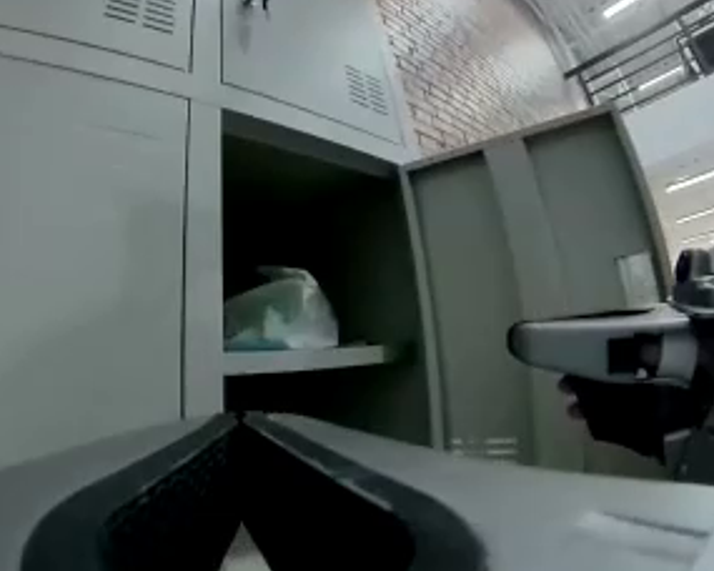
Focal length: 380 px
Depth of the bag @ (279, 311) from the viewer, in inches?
15.8 inches
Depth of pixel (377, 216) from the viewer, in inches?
19.3 inches
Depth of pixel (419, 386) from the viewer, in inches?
17.2 inches
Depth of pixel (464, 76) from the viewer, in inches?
73.2 inches
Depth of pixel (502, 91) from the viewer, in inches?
87.6 inches
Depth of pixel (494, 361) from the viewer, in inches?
16.0 inches
